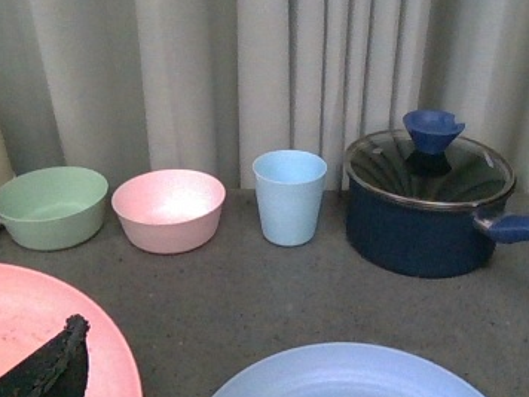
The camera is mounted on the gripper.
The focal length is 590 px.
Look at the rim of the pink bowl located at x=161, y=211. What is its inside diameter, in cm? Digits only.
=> 10.5
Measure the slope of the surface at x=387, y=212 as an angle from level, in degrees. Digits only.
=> 85
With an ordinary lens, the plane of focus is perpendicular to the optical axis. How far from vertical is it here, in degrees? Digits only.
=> 29
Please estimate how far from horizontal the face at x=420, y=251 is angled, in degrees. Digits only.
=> 87
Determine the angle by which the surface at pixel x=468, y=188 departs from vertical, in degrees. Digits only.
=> 89
